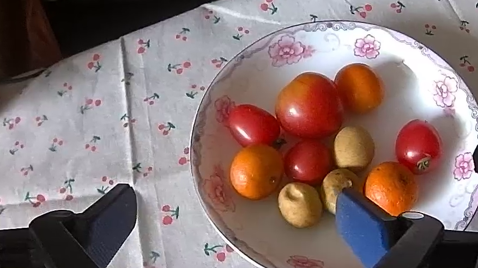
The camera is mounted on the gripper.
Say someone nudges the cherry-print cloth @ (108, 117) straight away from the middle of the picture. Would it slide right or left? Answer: Left.
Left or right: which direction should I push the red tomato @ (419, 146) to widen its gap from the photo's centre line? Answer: Right.
